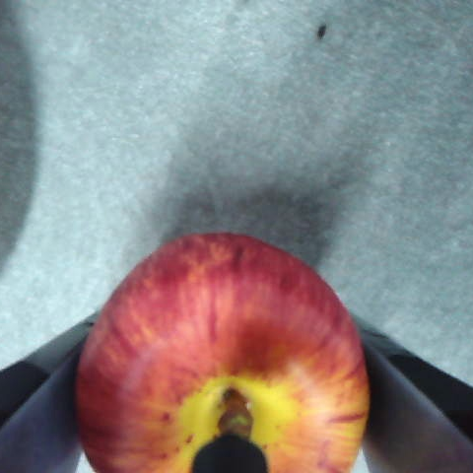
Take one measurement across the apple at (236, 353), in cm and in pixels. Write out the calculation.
Physical size ≈ 6.0 cm
Edges: (82, 353), (363, 353)
Apparent size = 363 - 82 = 281 px
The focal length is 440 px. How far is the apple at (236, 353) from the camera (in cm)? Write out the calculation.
Depth = focal length × physical size / apparent size = 440 × 6.0 / 281 = 9.4 cm
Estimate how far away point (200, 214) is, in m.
0.15
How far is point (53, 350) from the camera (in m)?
0.10
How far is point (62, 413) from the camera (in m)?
0.09
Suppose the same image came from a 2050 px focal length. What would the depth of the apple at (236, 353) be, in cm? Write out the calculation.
Depth = focal length × physical size / apparent size = 2050 × 6.0 / 281 = 43.8 cm
